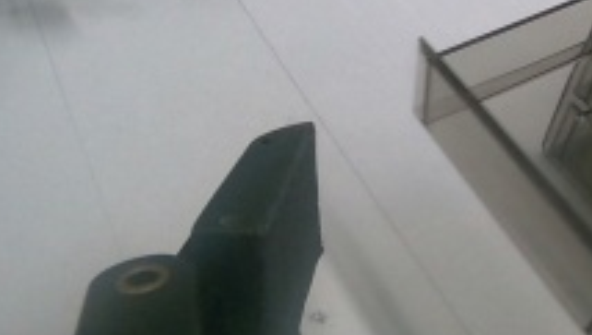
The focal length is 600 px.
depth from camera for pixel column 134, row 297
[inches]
about 2.7 in
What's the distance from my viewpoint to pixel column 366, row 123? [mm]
about 264 mm
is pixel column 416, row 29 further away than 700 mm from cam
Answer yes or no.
no
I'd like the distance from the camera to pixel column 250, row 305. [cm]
about 7.5 cm
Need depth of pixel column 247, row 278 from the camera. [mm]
about 74 mm
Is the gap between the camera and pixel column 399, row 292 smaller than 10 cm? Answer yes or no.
no
